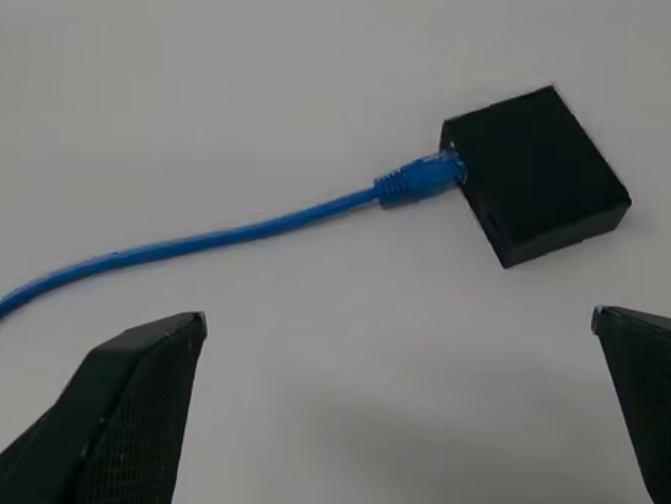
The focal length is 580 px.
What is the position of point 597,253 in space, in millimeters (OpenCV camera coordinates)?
(84, 1, 182)

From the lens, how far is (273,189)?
0.675 ft

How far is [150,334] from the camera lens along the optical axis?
0.085m

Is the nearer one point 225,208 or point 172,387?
point 172,387

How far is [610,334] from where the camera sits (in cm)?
9.7

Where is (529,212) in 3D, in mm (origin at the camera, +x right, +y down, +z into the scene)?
(58, -12, 172)

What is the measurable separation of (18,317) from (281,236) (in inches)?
3.74

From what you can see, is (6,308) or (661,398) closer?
(661,398)

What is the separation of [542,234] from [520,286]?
0.019 meters

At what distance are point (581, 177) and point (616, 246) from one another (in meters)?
0.027

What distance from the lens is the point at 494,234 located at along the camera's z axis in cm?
18.1

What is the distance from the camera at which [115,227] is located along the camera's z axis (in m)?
0.209

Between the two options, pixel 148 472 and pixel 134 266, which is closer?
pixel 148 472

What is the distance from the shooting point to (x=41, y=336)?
0.630 ft

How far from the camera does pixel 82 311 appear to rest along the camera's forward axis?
0.195m

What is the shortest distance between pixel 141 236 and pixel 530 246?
0.132 m

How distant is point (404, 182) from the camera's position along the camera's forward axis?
0.620 feet
